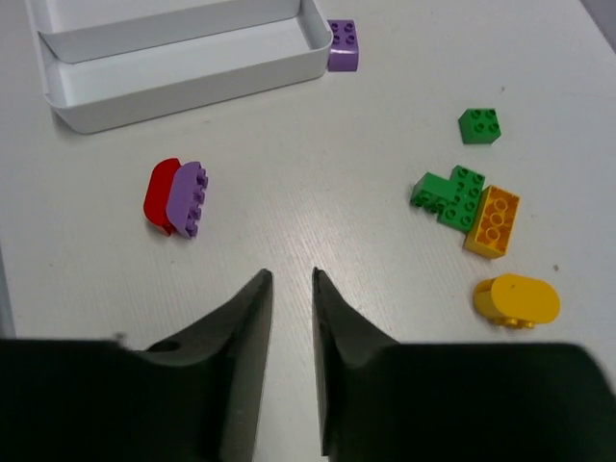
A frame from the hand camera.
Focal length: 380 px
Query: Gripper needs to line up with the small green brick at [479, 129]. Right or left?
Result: right
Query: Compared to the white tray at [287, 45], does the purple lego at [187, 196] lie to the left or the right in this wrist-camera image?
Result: left
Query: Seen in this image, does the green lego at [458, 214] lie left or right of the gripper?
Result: right
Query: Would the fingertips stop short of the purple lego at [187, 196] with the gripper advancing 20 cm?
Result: No
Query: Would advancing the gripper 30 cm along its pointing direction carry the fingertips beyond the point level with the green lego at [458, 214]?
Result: Yes
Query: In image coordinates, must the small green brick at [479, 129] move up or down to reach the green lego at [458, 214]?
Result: down
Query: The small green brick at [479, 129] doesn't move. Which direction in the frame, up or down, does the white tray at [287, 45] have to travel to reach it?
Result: down
